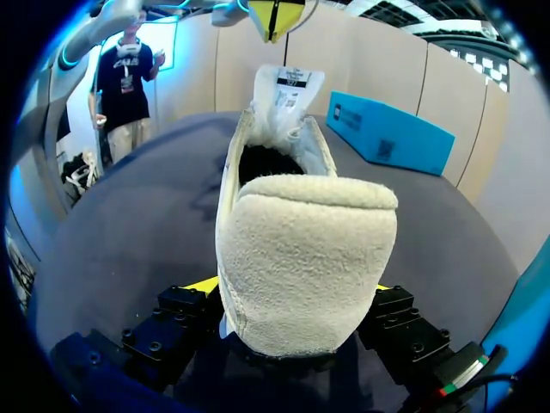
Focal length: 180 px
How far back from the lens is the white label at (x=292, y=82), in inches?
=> 6.0 in
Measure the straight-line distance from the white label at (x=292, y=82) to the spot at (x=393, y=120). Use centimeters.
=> 27.6 cm
